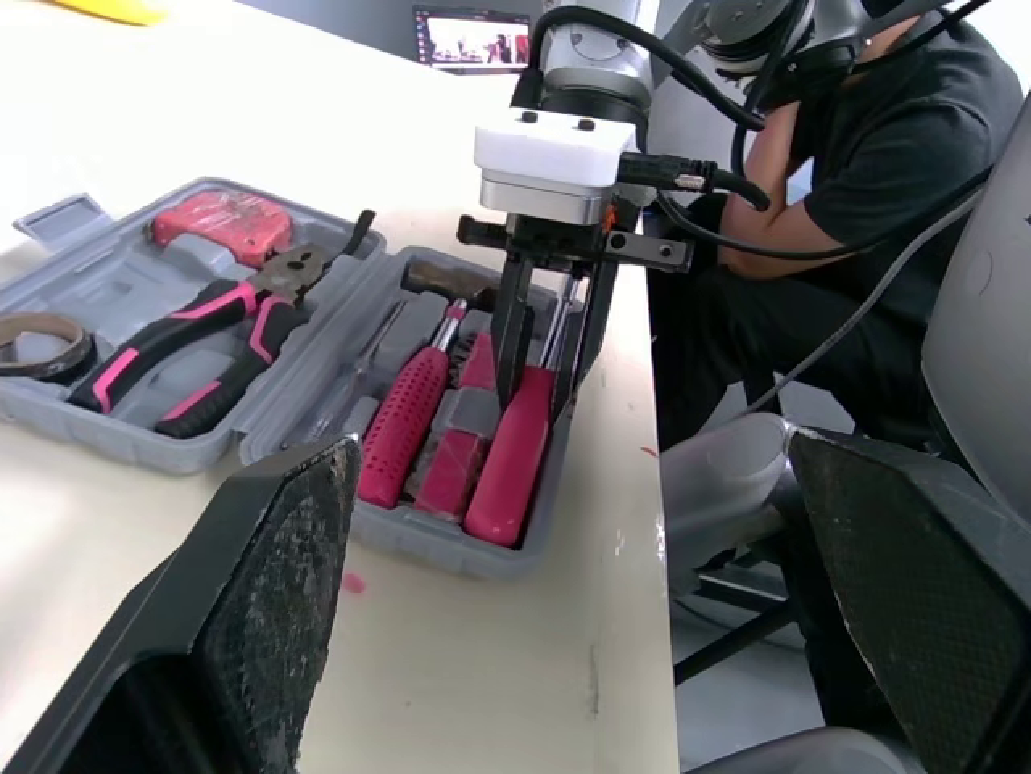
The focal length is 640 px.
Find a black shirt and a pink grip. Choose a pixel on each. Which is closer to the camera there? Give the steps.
Black shirt: at (907, 133), depth ≈ 80.5 cm
Pink grip: at (495, 516), depth ≈ 24.0 cm
Compare the depths: 24.0 < 80.5
Closer: pink grip
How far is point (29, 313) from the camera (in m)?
0.253
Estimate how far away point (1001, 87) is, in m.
0.790
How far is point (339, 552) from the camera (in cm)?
9.2
